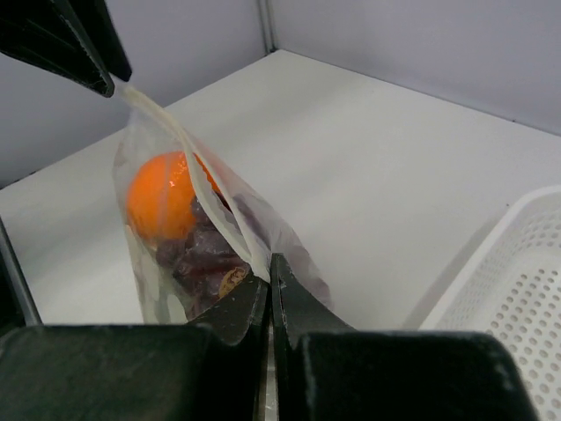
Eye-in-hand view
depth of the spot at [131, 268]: 445 mm
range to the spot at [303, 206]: 484 mm
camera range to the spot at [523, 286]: 355 mm
